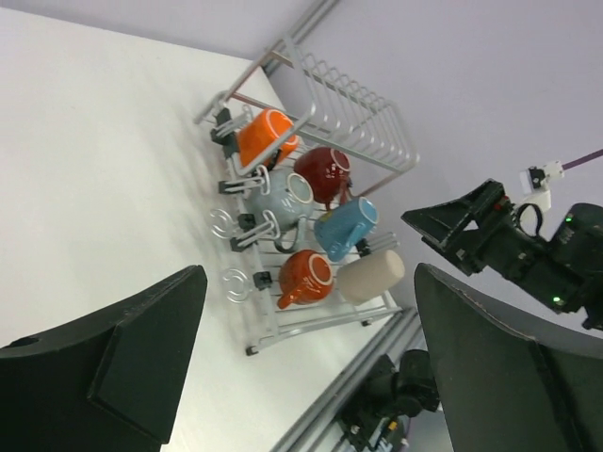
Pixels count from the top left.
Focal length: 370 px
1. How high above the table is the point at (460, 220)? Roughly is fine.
Its height is 32 centimeters.
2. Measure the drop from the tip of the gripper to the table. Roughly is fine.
The tips are 35 centimeters up.
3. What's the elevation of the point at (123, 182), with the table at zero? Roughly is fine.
It's 0 centimeters up.
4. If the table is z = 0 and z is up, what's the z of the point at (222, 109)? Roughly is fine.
It's 8 centimeters up.
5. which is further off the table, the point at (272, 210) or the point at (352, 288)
It's the point at (272, 210).
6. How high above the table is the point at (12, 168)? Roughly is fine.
Its height is 0 centimeters.
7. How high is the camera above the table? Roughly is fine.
It's 44 centimeters up.
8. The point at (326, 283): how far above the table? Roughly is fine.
It's 11 centimeters up.
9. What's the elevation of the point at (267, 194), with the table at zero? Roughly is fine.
It's 11 centimeters up.
